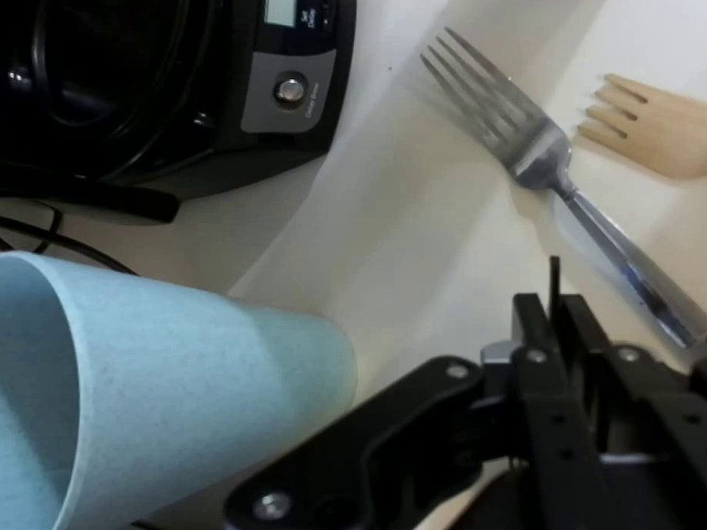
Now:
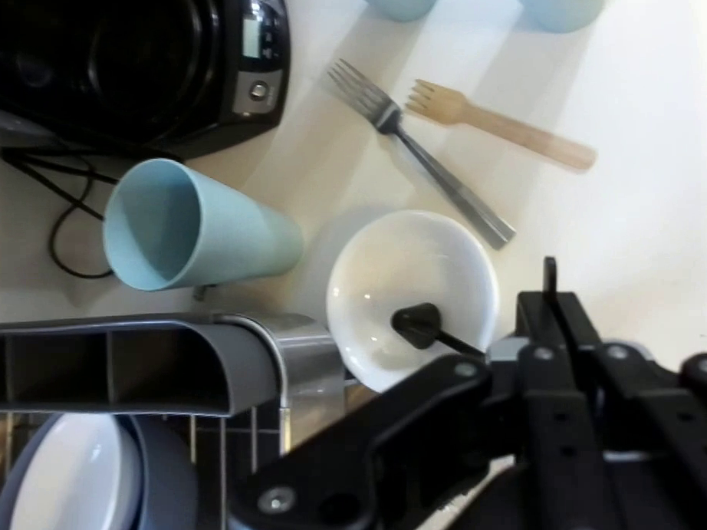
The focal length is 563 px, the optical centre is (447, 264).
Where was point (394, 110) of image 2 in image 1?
[554, 142]
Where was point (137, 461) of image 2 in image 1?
out of view
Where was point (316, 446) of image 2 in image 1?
on the gripper
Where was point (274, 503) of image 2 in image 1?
on the gripper
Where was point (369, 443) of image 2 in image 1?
on the gripper
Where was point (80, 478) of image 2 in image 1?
out of view
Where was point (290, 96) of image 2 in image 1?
[349, 103]
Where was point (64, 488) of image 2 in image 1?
out of view
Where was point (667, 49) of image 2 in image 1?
out of view
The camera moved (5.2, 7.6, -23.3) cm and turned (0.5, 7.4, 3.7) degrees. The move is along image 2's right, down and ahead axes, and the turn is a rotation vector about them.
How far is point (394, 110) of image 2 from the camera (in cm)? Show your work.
Match in image 1: (554, 142)
Lens distortion: small
Corrected for the turn = (554, 142) rotated by (-0.5, -7.4, -3.7) degrees = (472, 145)
Shift in x = 472 − 394 = 78 px
Pixels from centre = 472 − 447 = 25 px
Depth = (focal length × move right − pixels from centre × move ahead) / shift = (563 × 5.2 − 25 × (-23.3)) / 78 = (2927.6 − (-582.5)) / 78 = 3510.1 / 78 = 45.0 cm
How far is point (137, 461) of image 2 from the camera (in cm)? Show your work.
Match in image 1: out of view, so can't triangulate
Depth by eye ≈ 43.4 cm
